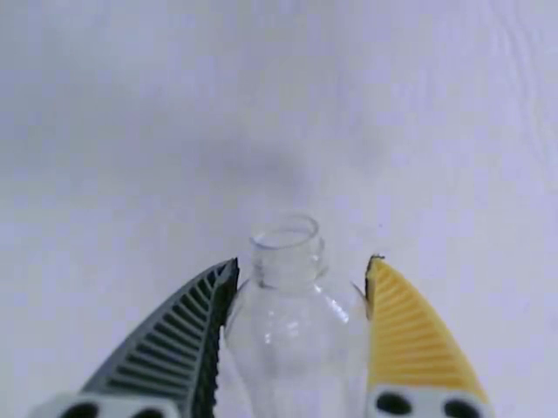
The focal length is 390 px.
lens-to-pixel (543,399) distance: 186 mm.
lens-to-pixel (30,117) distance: 185 mm.
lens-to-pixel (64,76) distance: 183 mm.
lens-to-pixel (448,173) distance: 175 mm.
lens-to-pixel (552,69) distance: 172 mm.
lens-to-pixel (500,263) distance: 180 mm.
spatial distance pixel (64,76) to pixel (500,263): 218 mm.
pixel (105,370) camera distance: 83 mm.
